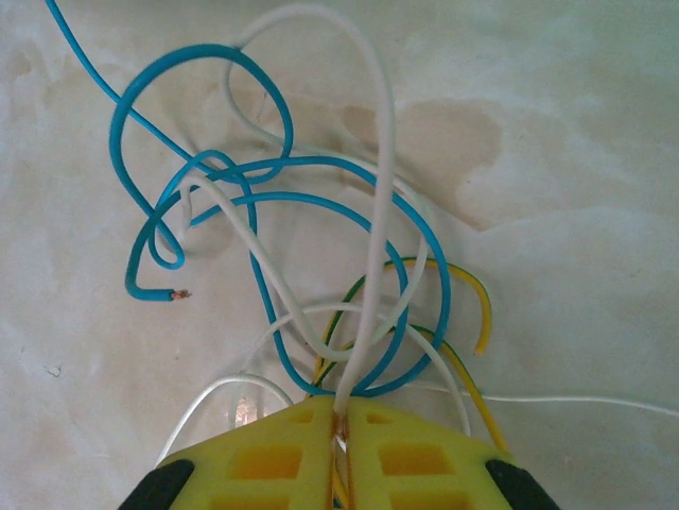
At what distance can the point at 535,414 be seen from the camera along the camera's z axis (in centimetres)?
8.7

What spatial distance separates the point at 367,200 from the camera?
0.103 metres

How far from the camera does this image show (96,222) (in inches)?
5.14

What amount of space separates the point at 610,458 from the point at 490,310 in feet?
0.118

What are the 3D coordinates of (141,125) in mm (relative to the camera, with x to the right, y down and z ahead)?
(-61, -41, 128)

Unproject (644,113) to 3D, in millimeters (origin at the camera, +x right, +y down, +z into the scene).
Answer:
(63, -30, 85)

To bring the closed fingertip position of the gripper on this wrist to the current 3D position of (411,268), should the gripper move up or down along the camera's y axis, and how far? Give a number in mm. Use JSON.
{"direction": "up", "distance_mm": 33}

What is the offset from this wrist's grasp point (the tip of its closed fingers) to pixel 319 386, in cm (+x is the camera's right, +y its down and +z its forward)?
(-0.5, -0.4, 0.9)

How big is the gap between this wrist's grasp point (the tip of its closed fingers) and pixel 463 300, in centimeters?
3.8

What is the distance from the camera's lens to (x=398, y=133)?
0.102 metres

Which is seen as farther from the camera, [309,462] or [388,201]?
[388,201]

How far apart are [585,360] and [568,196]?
1.36 inches

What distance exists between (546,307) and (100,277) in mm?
124

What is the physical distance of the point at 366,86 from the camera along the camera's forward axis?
0.346 ft

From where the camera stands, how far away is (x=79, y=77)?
139 millimetres

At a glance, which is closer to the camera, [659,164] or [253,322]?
[659,164]

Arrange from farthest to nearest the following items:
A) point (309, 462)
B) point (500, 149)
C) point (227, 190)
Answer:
point (227, 190) → point (500, 149) → point (309, 462)

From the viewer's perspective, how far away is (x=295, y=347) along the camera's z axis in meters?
0.105

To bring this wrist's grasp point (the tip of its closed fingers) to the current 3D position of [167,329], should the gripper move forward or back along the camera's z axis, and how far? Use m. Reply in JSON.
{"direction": "forward", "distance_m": 0.025}

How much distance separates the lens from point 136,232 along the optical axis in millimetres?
125

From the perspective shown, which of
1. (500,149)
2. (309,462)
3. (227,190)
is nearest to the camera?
(309,462)

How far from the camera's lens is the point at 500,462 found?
0.208 feet

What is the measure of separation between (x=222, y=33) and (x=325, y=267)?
77 mm

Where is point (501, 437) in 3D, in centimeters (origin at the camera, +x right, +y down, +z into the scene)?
(3.4, 3.7, 8.7)

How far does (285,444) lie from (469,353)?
0.045m

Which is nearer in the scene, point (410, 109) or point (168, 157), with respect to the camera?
point (410, 109)

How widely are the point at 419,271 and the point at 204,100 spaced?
80 mm
